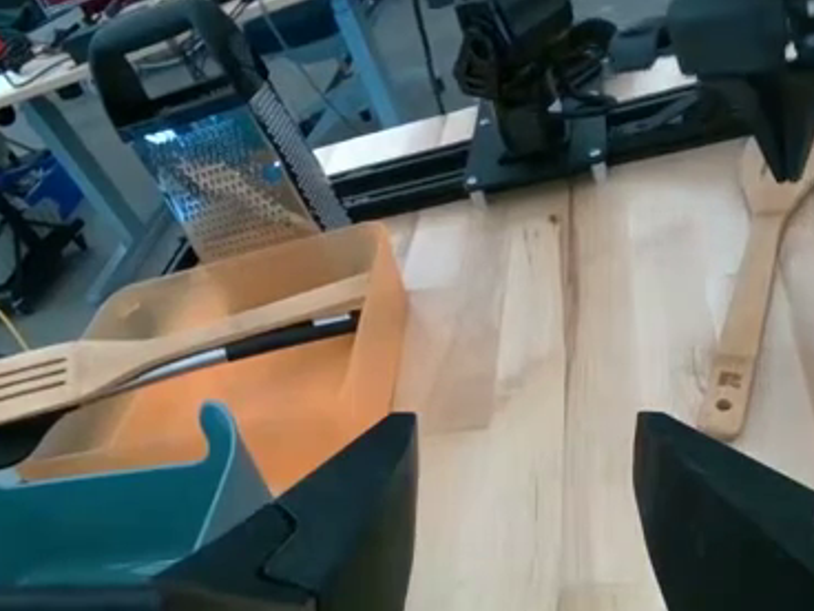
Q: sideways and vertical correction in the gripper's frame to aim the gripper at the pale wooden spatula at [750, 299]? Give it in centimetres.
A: right: 16.8, then down: 8.2
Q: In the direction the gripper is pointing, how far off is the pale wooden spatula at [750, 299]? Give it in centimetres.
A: 32.9
